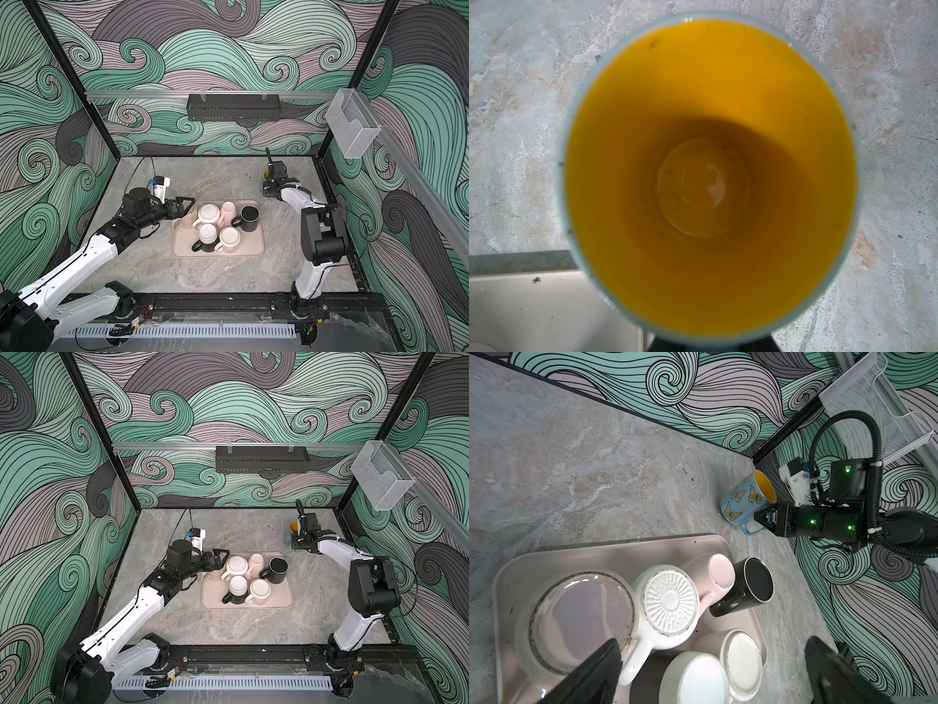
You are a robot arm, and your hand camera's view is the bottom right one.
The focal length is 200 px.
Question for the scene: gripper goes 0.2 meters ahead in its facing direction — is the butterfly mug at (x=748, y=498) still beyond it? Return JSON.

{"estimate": true}

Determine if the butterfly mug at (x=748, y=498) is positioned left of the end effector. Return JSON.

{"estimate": false}

